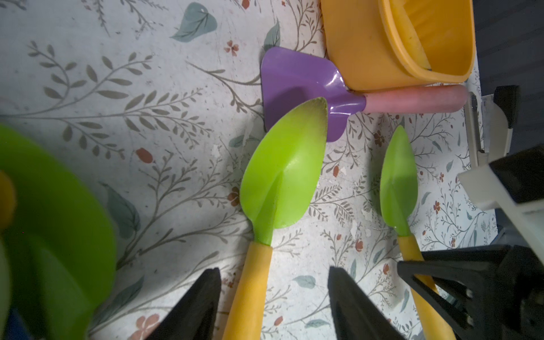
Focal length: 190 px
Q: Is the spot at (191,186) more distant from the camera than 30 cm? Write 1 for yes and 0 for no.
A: 0
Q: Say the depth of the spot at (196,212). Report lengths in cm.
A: Roughly 12.4 cm.
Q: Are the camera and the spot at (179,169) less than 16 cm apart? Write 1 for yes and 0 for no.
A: 1
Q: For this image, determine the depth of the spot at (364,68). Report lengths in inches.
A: Roughly 6.3 in.
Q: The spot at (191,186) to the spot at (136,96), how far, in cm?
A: Roughly 5.8 cm.
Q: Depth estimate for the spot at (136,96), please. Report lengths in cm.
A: Roughly 11.0 cm.
